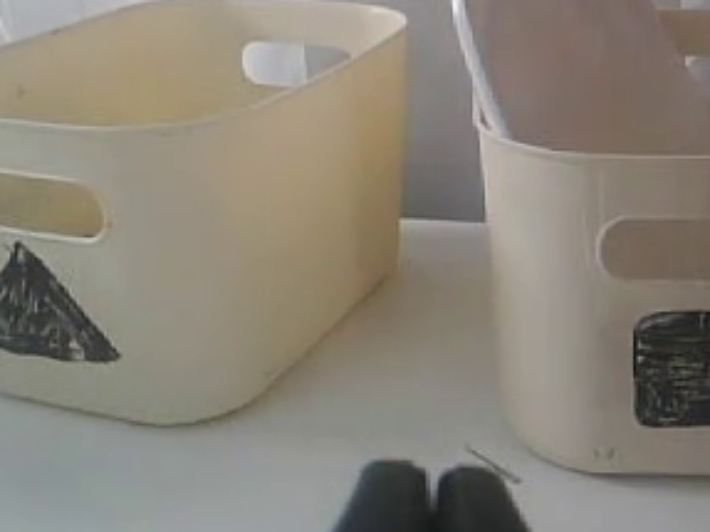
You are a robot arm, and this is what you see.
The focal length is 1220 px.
### Which of point x=189, y=149 and point x=273, y=77 is the camera farther from?
point x=273, y=77

### does point x=634, y=201 sit further than 10 in away from the lens
yes

### camera to point x=646, y=278 distance pls
Give it in inches.
17.6 in

### By how much does the camera's distance to point x=340, y=159 exceed its distance to point x=604, y=454? Give it in inches.
4.0 in

### How far from the camera would you say point x=557, y=129 is? Give it in inches.
20.0 in

